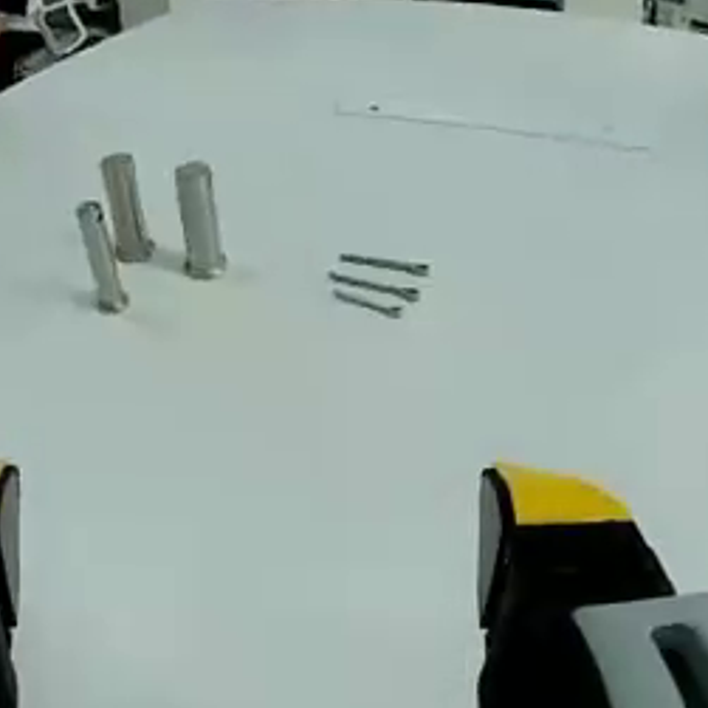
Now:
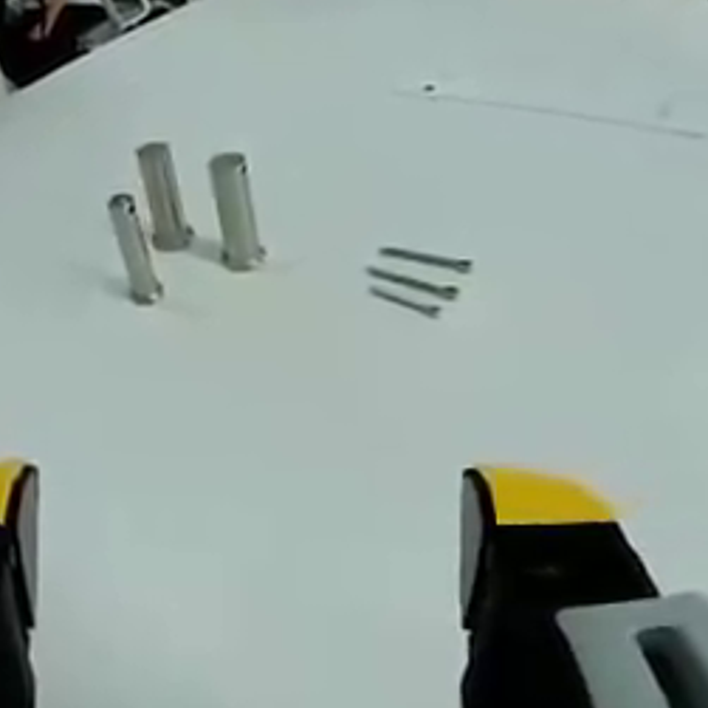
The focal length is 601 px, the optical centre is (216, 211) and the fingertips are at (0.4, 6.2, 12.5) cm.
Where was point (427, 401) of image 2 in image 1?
[393, 404]
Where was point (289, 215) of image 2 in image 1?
[250, 224]
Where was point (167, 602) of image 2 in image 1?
[148, 613]
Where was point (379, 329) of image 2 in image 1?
[342, 333]
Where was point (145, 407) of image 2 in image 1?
[116, 416]
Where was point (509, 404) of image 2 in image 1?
[472, 402]
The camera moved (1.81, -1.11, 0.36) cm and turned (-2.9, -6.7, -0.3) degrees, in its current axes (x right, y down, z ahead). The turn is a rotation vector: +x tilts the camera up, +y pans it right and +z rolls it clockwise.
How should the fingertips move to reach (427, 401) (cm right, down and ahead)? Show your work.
Same point in image 1: (393, 404)
Lens distortion: too large to triangulate
Depth by eye ≈ 23.6 cm
Right of the camera ≈ 9.0 cm
Down from the camera ≈ 8.1 cm
From the fingertips = (right, down, depth) − fingertips = (9.0, 8.1, 23.6) − (0.4, 6.2, 12.5) = (8.6, 1.9, 11.1) cm
Between the fingers? no
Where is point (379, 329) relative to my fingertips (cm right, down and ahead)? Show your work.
Same point in image 1: (342, 333)
Lens distortion: small
With the camera's turn undone = (342, 333) rotated by (2.9, 6.7, 0.3) degrees = (415, 306)
Parallax in x = 415 − 379 = 36 px
Pixels from centre = 415 − 216 = 199 px
Depth = (focal length × move right − pixels from centre × move ahead) / parallax = (601 × 1.81 − 199 × 0.36) / 36 = (1087.81 − 71.64) / 36 = 1016.17 / 36 = 28.2 cm
Right of the camera ≈ 8.0 cm
Down from the camera ≈ 5.8 cm
From the fingertips = (right, down, depth) − fingertips = (8.0, 5.8, 28.2) − (0.4, 6.2, 12.5) = (7.6, -0.4, 15.7) cm
Between the fingers? no
